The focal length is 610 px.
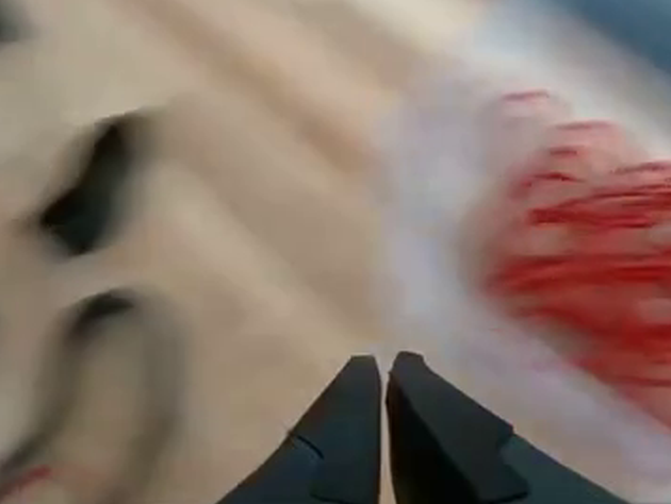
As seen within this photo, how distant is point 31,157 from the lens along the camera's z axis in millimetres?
240

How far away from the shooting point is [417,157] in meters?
0.248

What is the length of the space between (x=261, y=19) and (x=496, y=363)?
0.588 feet

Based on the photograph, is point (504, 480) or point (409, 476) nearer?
point (504, 480)

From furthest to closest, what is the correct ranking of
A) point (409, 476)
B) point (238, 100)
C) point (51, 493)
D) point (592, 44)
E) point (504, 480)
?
1. point (592, 44)
2. point (238, 100)
3. point (51, 493)
4. point (409, 476)
5. point (504, 480)

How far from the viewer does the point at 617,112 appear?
0.261 metres

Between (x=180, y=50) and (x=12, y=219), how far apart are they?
0.100 m

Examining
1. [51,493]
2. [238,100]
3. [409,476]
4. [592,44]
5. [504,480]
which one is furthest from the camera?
[592,44]

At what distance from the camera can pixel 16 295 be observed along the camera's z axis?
0.707 ft

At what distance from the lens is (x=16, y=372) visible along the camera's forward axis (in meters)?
0.204

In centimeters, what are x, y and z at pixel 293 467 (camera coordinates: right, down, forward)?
(-0.5, 2.3, 6.4)

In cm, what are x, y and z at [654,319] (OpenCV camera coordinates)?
(11.3, 2.4, 21.5)

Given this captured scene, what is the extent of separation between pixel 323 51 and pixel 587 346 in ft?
0.531

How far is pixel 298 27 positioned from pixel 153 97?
7.2 centimetres

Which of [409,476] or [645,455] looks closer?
[409,476]

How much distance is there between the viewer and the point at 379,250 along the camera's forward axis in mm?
229

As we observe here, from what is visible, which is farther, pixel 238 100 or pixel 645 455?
pixel 238 100

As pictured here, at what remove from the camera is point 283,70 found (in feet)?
0.866

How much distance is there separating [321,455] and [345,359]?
0.145 meters

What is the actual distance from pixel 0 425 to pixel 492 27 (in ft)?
0.831

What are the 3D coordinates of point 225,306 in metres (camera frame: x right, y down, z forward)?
(-0.039, 0.020, 0.217)

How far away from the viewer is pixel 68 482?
0.189m

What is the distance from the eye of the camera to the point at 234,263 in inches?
8.84
